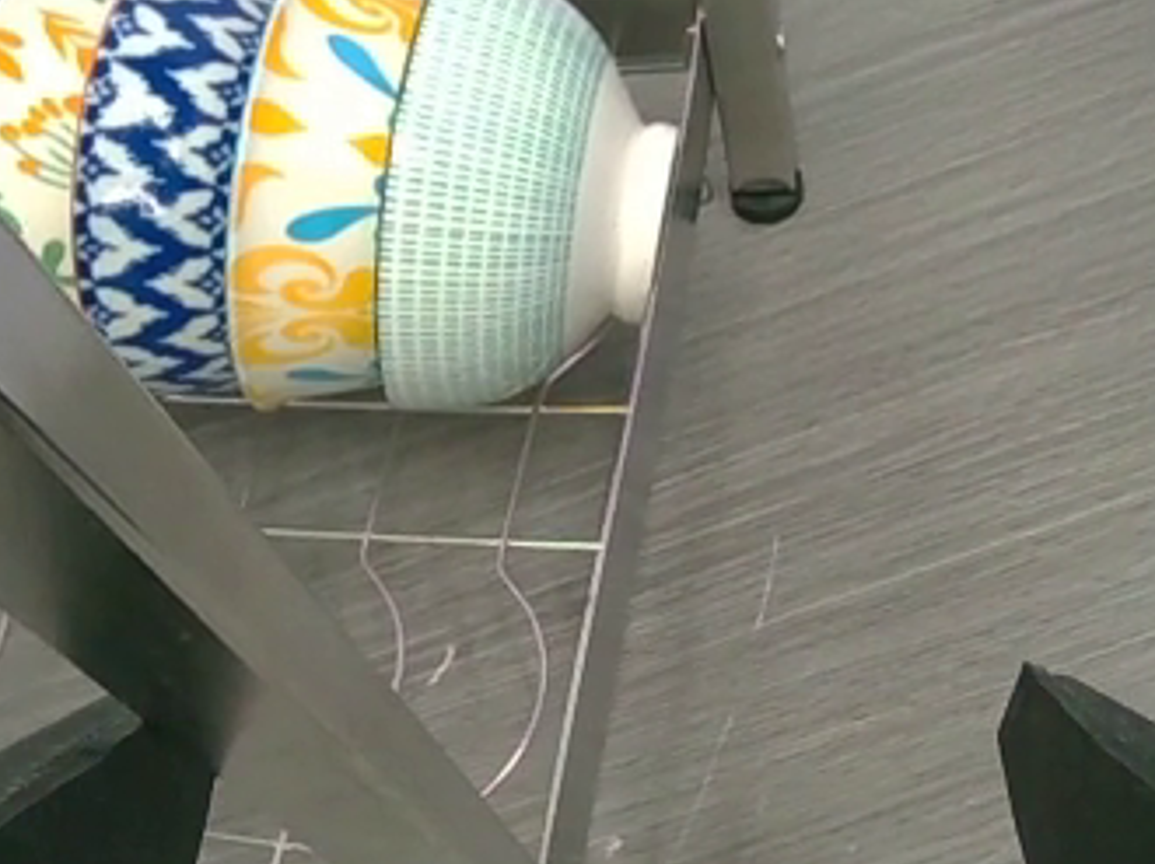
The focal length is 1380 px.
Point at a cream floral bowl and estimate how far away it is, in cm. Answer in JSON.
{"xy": [337, 50], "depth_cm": 29.9}
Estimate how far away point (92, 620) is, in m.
0.113
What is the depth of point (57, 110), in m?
0.318
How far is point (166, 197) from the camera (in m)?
0.311
